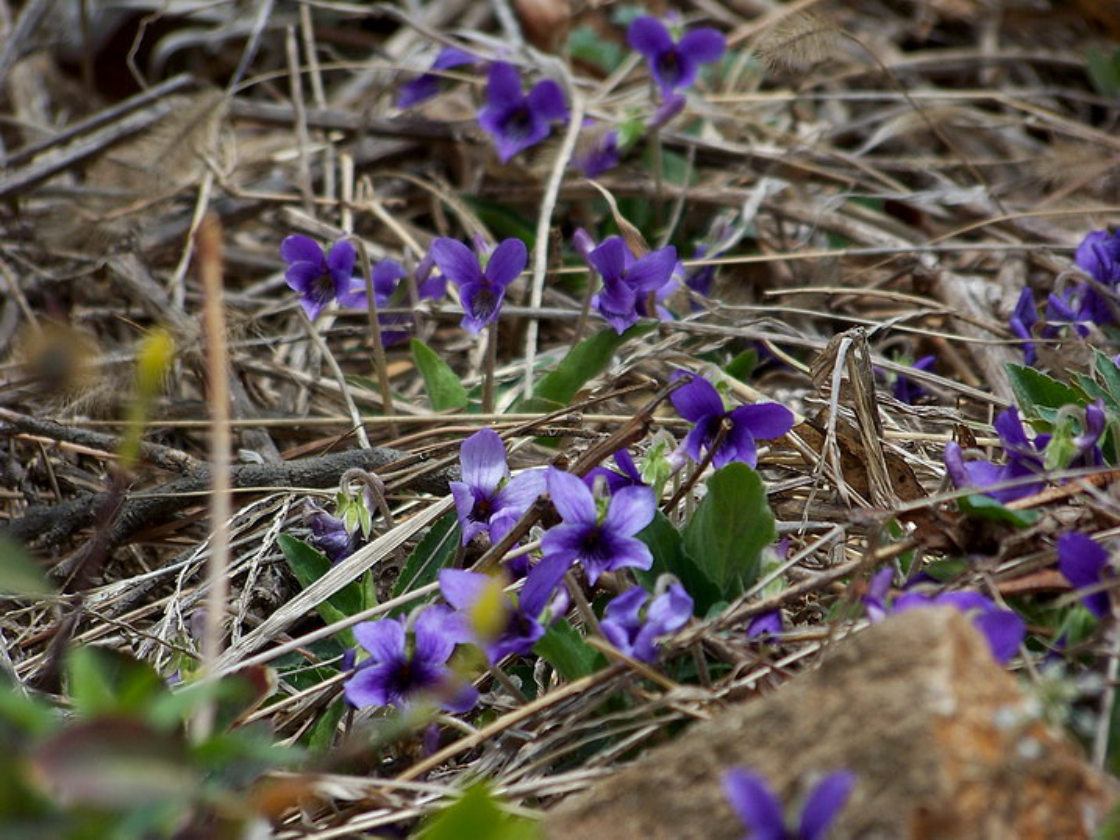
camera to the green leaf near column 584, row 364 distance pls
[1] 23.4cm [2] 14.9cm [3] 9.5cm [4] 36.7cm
[4] 36.7cm
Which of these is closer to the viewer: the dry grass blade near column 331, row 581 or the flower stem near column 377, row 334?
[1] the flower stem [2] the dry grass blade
[2] the dry grass blade
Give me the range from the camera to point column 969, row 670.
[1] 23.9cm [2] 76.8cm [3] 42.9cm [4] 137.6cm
[1] 23.9cm
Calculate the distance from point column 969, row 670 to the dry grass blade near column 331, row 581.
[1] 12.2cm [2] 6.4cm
[1] 12.2cm
